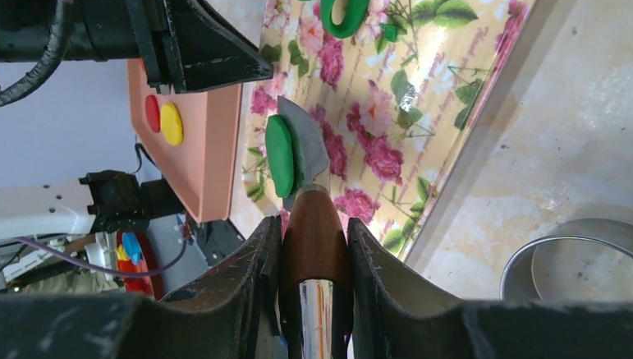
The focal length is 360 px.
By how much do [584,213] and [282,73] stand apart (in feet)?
0.839

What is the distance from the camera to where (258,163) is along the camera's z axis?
0.395 meters

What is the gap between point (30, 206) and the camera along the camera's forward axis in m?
0.440

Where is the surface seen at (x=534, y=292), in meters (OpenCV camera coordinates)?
(0.118, 0.061, 0.187)

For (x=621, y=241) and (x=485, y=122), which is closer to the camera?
(x=621, y=241)

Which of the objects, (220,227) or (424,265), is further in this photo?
(220,227)

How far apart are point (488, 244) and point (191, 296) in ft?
0.608

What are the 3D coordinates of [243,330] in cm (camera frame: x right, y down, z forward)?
(-1.3, 2.6, 6.2)

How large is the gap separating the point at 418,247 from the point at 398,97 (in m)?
0.104

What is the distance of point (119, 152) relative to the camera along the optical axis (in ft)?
2.687

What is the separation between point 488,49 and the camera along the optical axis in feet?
0.595

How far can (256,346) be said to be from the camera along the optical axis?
7.1 centimetres

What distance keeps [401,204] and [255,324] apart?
190mm

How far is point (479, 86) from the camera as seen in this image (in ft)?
0.620

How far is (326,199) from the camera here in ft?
0.497

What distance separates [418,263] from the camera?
24.9 cm

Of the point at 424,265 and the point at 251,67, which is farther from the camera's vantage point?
the point at 251,67
